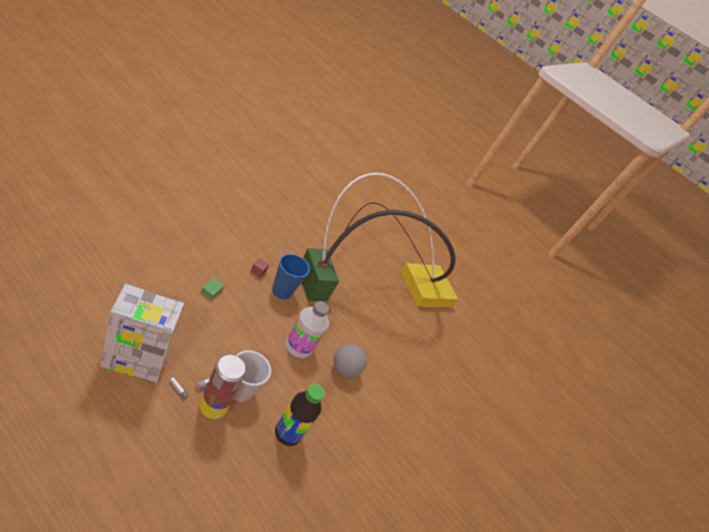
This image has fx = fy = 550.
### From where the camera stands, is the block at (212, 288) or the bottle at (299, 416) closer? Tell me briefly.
The bottle, by the look of it.

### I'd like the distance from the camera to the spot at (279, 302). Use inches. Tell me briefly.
It's 48.6 inches away.

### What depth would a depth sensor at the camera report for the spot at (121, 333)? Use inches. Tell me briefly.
Around 34.7 inches.

